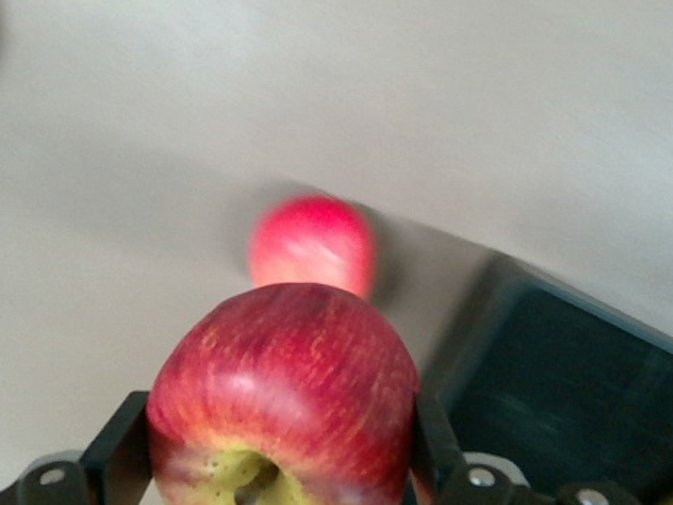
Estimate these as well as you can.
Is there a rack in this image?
Nope.
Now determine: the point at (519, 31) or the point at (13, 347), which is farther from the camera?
The point at (13, 347).
